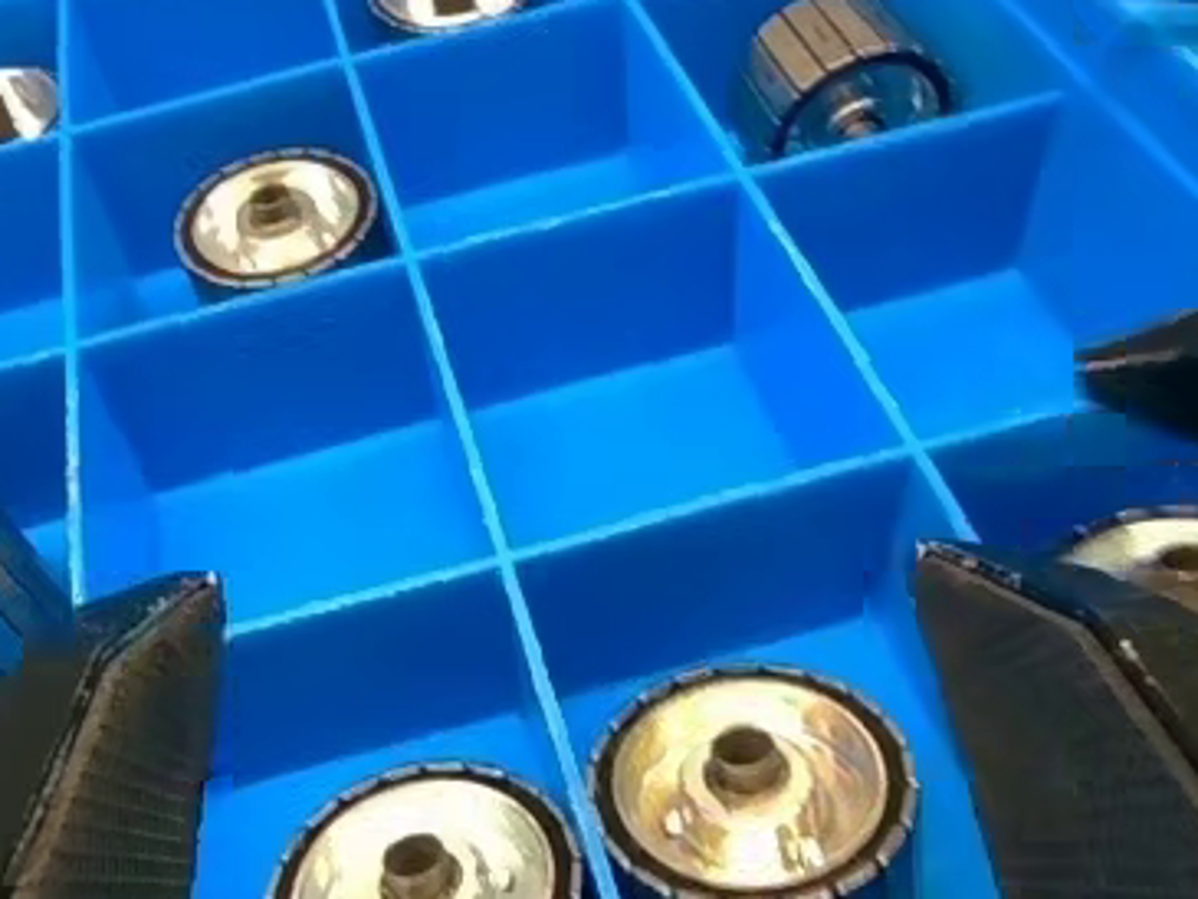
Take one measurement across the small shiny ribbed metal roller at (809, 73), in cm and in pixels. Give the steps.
Actual size: about 3.2 cm
Edges: (736, 93), (917, 44)
Apparent size = sqrt((917 - 736)^2 + (93 - 44)^2) = 188 px
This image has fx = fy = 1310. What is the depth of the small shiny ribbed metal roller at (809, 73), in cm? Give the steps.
Depth = focal length * actual size / apparent size = 1310 * 3.2 / 188 = 22.3 cm
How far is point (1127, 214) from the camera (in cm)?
19.3
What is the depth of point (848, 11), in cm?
23.1
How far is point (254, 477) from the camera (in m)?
0.218
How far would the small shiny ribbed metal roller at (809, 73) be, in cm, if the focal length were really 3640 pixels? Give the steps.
Depth = focal length * actual size / apparent size = 3640 * 3.2 / 188 = 62.0 cm
